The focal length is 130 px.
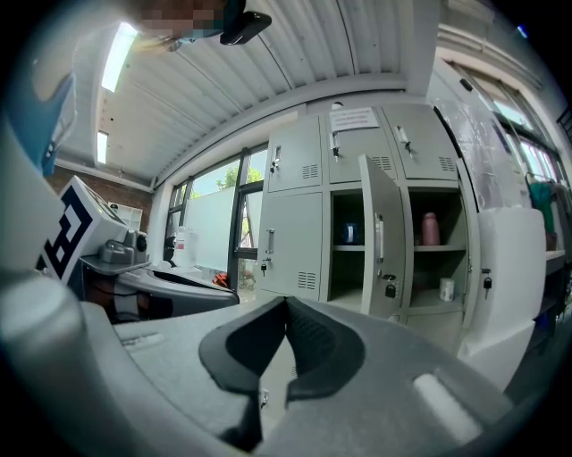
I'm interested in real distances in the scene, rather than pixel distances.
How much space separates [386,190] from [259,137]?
1.853m

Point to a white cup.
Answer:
(446, 288)

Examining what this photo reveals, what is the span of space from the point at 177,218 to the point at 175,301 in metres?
3.546

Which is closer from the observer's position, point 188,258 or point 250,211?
point 188,258

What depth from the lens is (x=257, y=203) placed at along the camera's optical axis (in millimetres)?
1649

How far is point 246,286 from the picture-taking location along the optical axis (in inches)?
62.38

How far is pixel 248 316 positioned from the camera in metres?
0.069

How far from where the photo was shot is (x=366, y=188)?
0.268 metres

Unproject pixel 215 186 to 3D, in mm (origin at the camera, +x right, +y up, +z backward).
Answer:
(-1242, 739, -2140)

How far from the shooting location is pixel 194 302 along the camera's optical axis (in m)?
0.084

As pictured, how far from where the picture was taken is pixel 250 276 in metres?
1.576

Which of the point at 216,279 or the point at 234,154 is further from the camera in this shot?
the point at 234,154

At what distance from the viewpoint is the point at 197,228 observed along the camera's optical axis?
2.130 m

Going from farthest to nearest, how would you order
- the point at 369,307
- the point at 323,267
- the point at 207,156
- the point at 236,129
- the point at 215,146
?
the point at 207,156
the point at 215,146
the point at 236,129
the point at 323,267
the point at 369,307

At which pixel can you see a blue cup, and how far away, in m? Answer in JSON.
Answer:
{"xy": [350, 233], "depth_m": 0.493}

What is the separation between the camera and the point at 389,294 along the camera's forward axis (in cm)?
21.5

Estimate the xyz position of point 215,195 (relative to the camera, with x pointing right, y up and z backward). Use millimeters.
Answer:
(-1166, 533, -2031)

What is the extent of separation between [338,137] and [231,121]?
1815 millimetres

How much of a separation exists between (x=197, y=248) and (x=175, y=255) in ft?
0.832

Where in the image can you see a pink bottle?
[430, 228]
